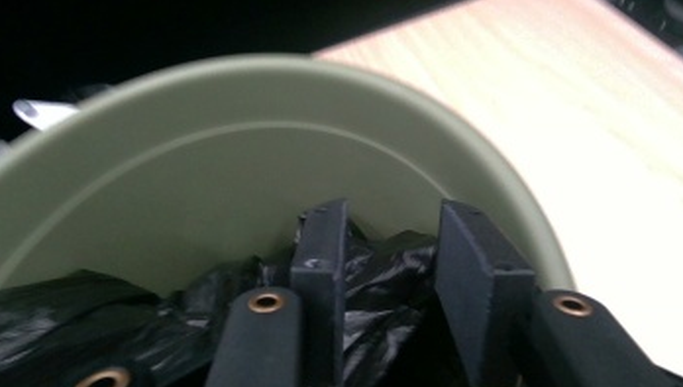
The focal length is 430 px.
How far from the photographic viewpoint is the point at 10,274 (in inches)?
7.00

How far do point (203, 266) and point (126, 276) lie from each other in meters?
0.038

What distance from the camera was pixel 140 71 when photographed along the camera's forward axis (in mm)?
1142

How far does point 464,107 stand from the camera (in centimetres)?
41.0

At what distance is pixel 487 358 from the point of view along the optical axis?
76 mm

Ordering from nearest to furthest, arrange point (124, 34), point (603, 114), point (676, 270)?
point (676, 270)
point (603, 114)
point (124, 34)

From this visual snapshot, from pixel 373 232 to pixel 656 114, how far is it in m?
0.324

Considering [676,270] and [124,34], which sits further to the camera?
[124,34]

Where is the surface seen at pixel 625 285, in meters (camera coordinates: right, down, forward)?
(0.199, 0.065, 0.292)

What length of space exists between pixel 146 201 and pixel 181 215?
1.8 centimetres

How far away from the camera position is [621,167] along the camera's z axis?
34.6 cm

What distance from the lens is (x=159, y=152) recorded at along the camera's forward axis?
0.199m

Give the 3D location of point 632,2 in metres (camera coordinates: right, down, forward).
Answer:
(0.914, -0.597, 1.318)

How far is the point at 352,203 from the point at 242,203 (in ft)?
0.194

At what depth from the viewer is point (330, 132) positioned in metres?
0.189

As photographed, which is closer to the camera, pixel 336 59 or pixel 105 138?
pixel 105 138

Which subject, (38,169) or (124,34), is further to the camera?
(124,34)

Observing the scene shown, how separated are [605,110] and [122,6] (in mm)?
1030

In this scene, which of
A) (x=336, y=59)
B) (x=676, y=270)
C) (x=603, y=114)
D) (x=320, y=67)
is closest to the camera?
(x=320, y=67)

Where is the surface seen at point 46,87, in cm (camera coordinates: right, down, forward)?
(-75.4, -27.1, 110.5)

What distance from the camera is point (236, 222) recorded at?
228 mm

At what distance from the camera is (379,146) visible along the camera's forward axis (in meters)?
0.178

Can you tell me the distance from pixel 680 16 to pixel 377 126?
1.594 metres
